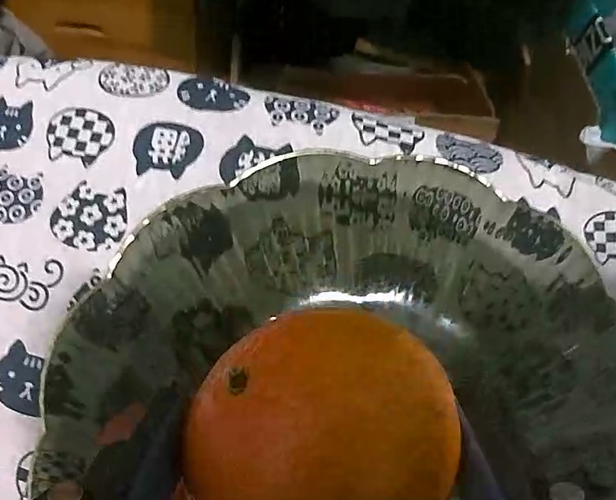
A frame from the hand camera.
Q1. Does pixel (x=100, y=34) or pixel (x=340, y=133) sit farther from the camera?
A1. pixel (x=100, y=34)

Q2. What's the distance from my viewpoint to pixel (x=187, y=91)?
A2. 26.1 centimetres

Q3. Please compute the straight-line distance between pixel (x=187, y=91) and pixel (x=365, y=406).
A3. 22.3 centimetres

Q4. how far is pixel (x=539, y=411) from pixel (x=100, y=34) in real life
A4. 71.9 centimetres

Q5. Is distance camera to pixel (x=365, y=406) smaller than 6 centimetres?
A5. no

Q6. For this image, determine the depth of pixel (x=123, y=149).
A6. 24.8 centimetres

